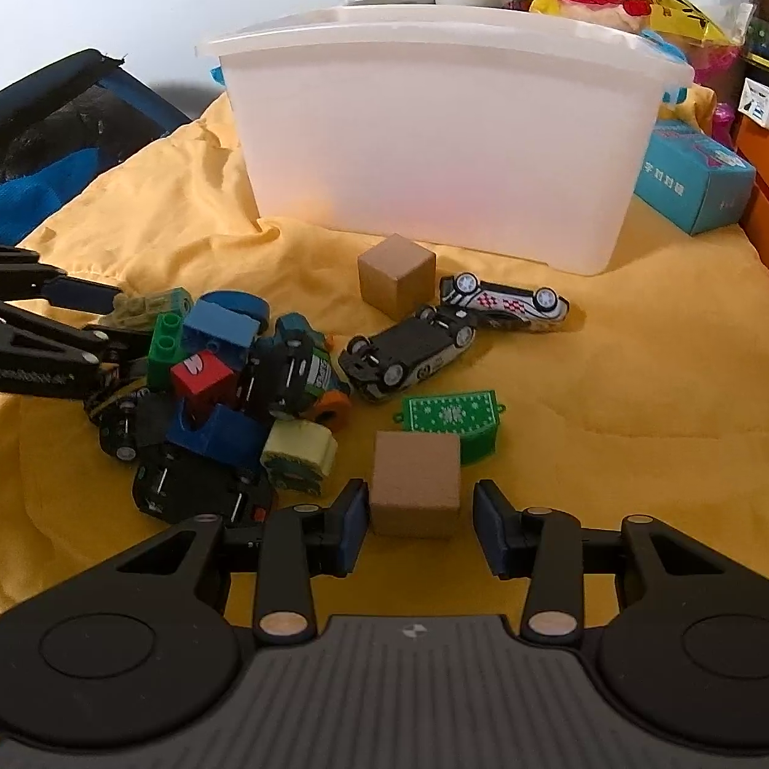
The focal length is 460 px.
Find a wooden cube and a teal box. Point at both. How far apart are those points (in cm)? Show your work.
Wooden cube: pixel (397, 270), depth ≈ 22.0 cm
Teal box: pixel (691, 179), depth ≈ 28.7 cm
Gap in the image plane ≈ 24.5 cm
Depth gap = 28.7 - 22.0 = 6.7 cm
Distance = √(gap in the image plane² + depth gap²) = √(24.5² + 6.7²) = 25.4 cm
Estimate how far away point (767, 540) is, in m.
0.147
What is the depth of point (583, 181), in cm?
21.4
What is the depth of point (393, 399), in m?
0.200
